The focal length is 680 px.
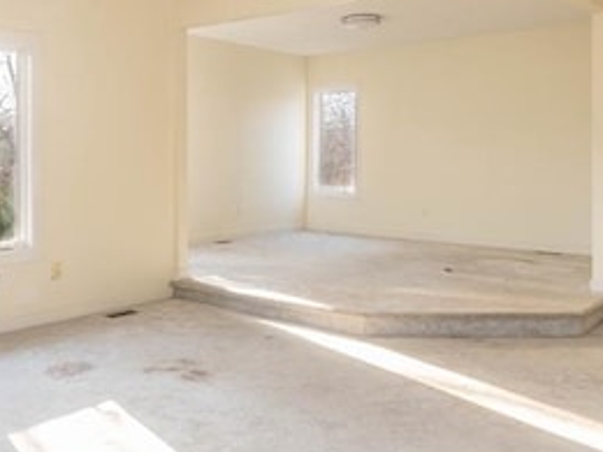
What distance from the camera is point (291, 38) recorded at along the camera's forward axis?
307 inches

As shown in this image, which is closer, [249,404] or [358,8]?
[249,404]

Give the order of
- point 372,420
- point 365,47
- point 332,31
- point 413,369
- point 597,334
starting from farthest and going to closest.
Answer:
point 365,47
point 332,31
point 597,334
point 413,369
point 372,420

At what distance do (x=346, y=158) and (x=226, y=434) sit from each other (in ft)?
21.0

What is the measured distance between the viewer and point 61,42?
15.7 feet

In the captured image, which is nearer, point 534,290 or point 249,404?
point 249,404

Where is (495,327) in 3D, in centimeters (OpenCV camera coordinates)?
(128, 66, 508)

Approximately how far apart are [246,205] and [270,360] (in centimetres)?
448

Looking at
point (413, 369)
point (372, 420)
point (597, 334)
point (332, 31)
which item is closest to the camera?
point (372, 420)

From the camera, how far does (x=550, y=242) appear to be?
7899mm

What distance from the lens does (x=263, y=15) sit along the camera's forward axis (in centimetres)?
528

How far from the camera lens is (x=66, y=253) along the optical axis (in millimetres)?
5013

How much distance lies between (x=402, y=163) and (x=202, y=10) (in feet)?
13.0

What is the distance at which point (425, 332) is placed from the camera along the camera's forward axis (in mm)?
5039

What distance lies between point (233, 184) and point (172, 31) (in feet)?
9.70

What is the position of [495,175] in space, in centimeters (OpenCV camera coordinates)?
(214, -63, 817)

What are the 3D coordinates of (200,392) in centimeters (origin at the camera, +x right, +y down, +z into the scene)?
(-56, 87, 376)

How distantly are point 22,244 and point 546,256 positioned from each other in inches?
211

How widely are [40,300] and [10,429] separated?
1.85 meters

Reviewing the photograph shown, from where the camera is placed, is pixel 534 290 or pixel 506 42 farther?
pixel 506 42

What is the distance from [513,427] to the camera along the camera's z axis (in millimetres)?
3530

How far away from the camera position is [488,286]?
19.7 feet

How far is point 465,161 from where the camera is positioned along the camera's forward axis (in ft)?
27.4
